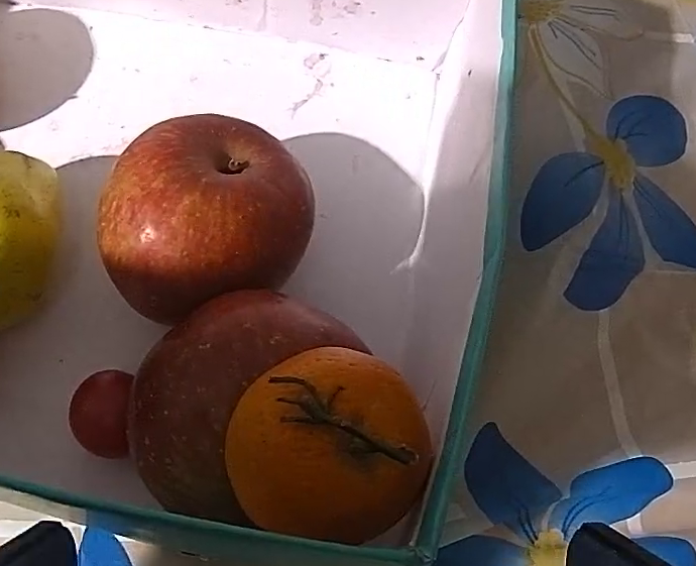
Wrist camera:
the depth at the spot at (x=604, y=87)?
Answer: I'd say 31.0 centimeters.
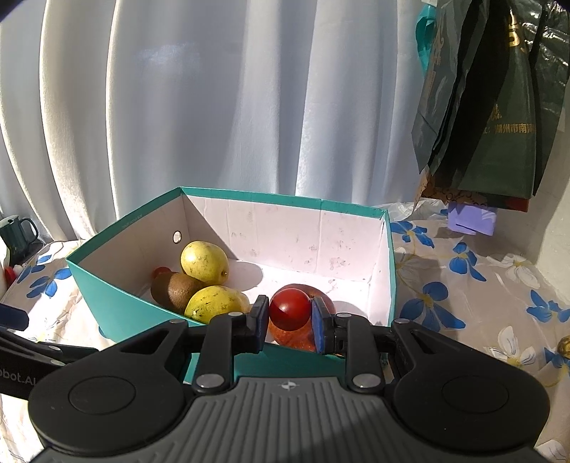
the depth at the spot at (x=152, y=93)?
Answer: I'd say 33.7 centimeters.
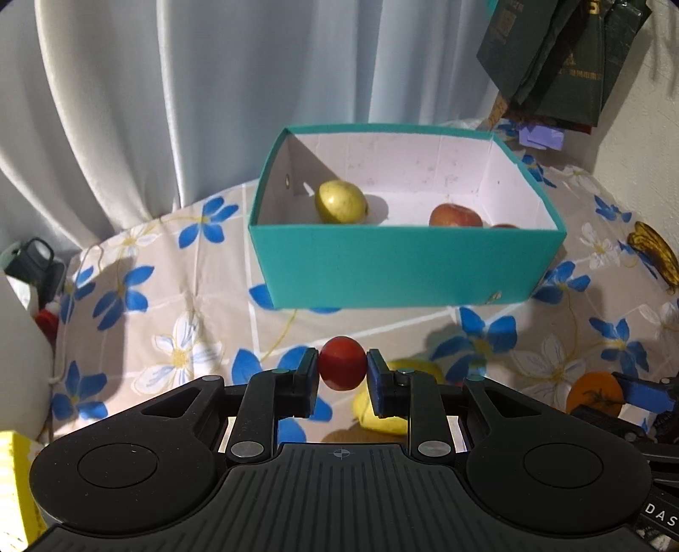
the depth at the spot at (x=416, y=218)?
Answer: I'd say 41.0 centimeters.
